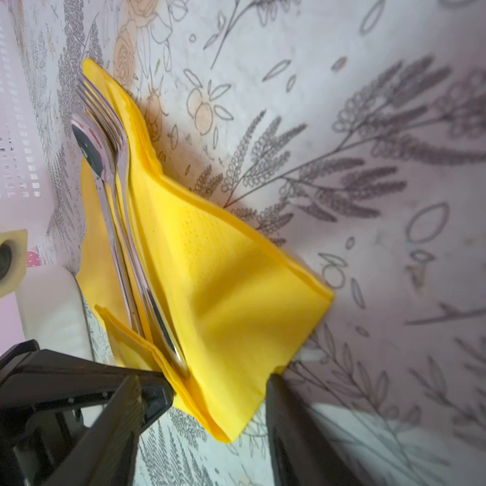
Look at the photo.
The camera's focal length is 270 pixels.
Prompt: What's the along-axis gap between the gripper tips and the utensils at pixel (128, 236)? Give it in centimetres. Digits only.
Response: 9.1

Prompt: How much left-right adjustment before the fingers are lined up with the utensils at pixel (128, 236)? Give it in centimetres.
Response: left by 4.5

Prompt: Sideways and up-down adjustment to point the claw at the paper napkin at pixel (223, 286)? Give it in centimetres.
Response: right by 0.9 / up by 2.7

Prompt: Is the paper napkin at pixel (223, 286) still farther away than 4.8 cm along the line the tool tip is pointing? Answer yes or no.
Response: No.

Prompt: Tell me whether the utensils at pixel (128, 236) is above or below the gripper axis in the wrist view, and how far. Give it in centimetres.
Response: up by 1.1

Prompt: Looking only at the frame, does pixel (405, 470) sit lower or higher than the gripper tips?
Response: Lower.

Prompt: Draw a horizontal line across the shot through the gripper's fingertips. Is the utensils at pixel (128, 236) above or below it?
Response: Above.

